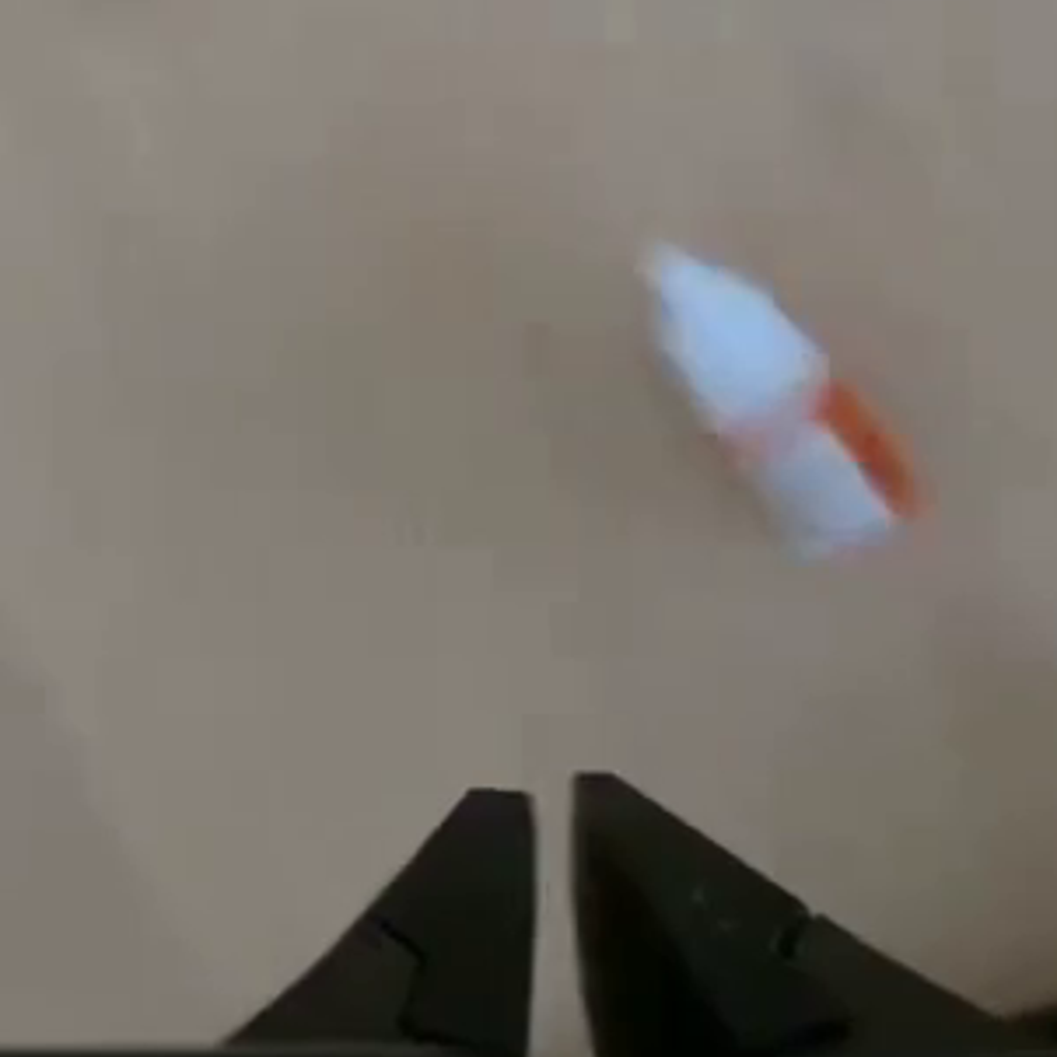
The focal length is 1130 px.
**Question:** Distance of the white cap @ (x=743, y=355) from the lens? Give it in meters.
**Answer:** 0.167 m or so.

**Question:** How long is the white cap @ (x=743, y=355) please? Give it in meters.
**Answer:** It comes to about 0.026 m.

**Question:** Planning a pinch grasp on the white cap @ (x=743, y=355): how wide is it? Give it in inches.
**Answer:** 0.6 in wide.

